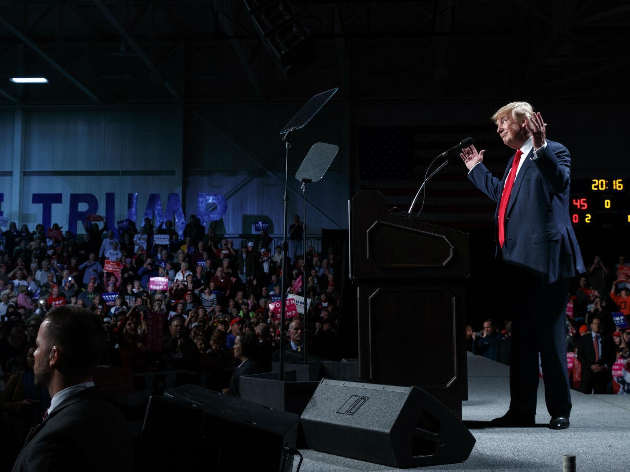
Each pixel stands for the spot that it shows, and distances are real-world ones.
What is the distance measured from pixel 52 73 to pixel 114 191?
3.81 m

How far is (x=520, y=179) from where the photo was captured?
3.35 meters

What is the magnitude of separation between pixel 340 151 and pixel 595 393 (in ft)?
34.1

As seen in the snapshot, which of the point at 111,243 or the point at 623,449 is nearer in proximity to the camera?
the point at 623,449

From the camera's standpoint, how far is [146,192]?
18.7 meters

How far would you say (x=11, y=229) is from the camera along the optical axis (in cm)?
1682

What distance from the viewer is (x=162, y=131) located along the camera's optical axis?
18855 mm

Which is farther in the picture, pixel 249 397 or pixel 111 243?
pixel 111 243

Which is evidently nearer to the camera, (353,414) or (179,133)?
(353,414)

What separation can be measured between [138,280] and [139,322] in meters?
6.83

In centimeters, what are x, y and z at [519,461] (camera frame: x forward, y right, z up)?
(268, 77, -85)

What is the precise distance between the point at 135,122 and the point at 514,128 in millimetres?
16883

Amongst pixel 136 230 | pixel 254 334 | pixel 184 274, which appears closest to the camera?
pixel 254 334

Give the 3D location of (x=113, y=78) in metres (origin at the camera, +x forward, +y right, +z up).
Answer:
(17.80, -5.20, 4.08)

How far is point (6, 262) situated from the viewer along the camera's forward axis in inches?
613

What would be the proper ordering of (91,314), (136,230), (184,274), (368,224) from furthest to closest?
(136,230), (184,274), (368,224), (91,314)

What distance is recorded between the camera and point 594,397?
5010 mm

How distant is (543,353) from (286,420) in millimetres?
1452

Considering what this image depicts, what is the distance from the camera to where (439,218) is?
1786cm

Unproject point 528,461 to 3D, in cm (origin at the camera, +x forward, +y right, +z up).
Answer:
(268, 80, -85)

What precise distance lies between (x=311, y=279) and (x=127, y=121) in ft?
26.2

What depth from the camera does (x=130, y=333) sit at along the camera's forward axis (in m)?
7.75

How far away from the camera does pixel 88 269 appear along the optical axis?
1562 centimetres
